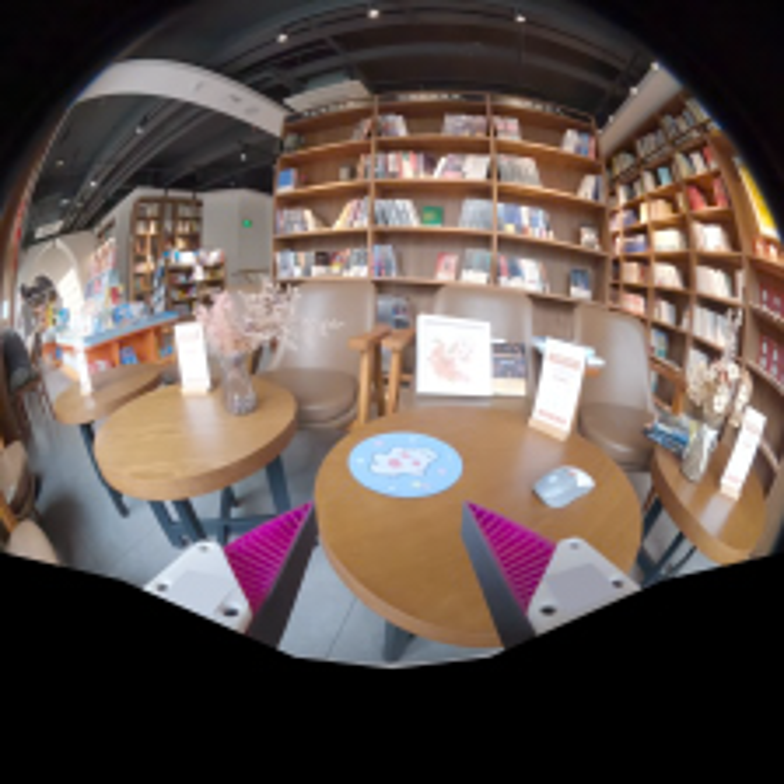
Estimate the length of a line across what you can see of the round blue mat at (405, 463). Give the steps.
Physical size: about 20.4 cm
Edge pixels: (348, 463), (460, 463)
Size in pixels = 460 - 348 = 112 px
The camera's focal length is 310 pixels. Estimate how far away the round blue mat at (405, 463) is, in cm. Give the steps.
Depth = focal length * physical size / size in pixels = 310 * 20.4 / 112 = 56.5 cm
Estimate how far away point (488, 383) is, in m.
1.114
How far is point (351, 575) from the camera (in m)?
0.317
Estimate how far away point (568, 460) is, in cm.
54.8
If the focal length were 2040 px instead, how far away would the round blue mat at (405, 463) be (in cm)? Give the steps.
Depth = focal length * physical size / size in pixels = 2040 * 20.4 / 112 = 371.6 cm
